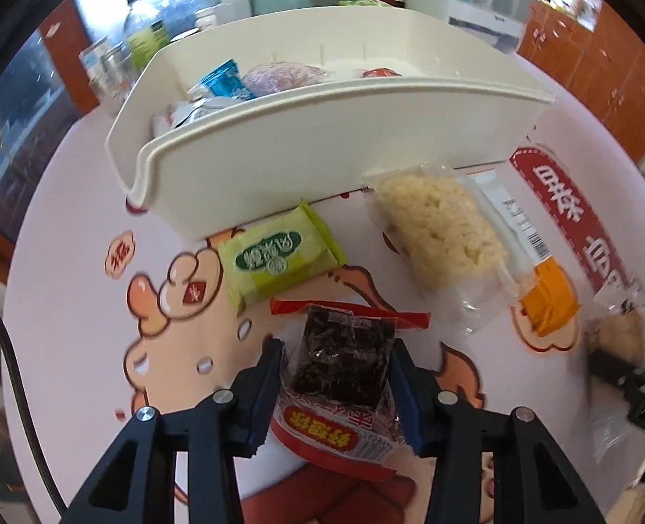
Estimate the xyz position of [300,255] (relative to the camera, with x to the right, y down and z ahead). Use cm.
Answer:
(-1.2, -0.4, 14.5)

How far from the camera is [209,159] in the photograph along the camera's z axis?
113mm

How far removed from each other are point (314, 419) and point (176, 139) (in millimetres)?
129

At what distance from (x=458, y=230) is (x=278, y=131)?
0.345ft

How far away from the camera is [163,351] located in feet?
0.456

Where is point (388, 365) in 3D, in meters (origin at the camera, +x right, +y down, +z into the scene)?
(0.027, 0.042, 0.103)

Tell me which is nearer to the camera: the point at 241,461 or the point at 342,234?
the point at 241,461

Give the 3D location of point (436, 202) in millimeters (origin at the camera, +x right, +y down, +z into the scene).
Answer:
(65, -35, 142)

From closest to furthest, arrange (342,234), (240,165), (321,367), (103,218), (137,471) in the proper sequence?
(137,471) → (321,367) → (240,165) → (342,234) → (103,218)

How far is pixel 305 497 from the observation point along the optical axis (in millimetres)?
101

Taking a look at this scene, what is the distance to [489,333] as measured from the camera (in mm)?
136

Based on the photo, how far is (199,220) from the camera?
5.85 inches

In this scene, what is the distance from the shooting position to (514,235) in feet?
0.465

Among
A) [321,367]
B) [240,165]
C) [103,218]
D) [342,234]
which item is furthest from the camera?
[103,218]

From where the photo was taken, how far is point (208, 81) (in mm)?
182

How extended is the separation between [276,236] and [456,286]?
0.100 meters

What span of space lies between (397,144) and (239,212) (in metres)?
0.105

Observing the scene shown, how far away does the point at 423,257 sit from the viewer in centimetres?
13.1

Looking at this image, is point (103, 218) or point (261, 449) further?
point (103, 218)

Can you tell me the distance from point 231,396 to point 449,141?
7.39 inches

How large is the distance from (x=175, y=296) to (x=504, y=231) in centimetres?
21.2

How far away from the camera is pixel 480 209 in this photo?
0.468 ft
